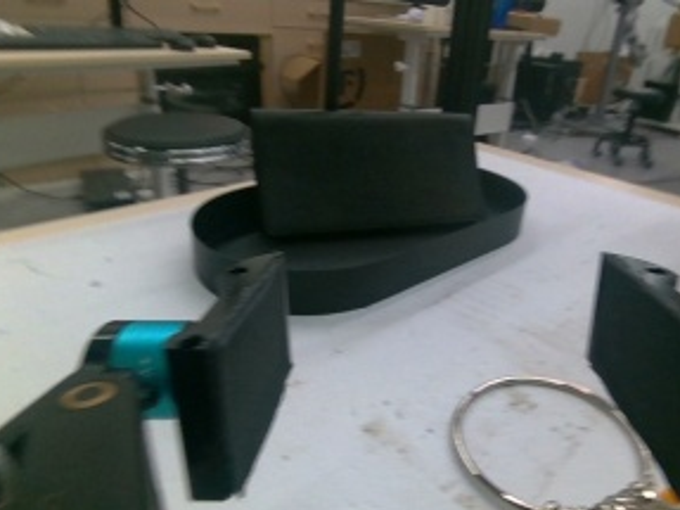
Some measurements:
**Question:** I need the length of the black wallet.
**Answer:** 0.182 m.

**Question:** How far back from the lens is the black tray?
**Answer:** 0.298 m.

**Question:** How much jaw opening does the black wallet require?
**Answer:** 0.092 m.

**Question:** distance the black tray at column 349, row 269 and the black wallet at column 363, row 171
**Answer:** 0.132 m.

